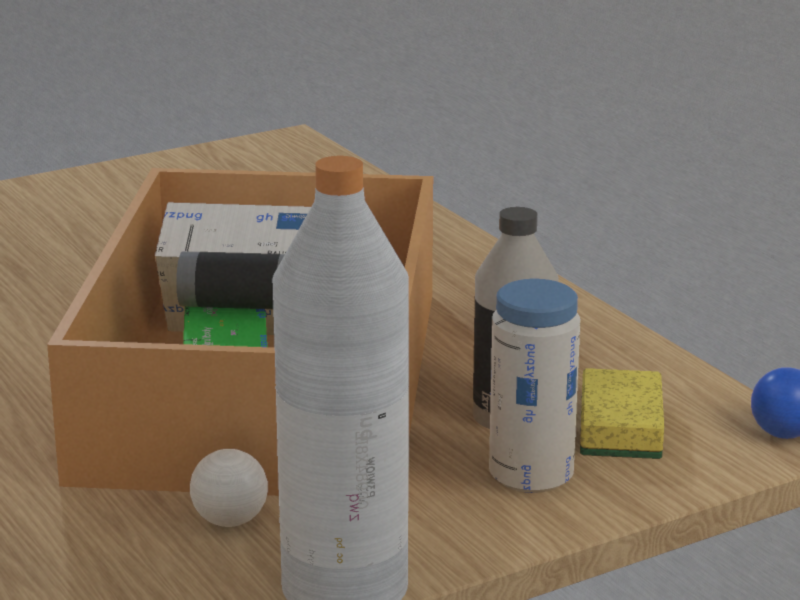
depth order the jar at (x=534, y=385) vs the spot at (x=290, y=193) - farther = spot at (x=290, y=193)
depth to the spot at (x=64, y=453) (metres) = 1.42
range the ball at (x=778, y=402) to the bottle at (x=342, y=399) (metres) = 0.43
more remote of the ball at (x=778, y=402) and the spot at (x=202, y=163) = spot at (x=202, y=163)
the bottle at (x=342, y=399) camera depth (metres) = 1.20
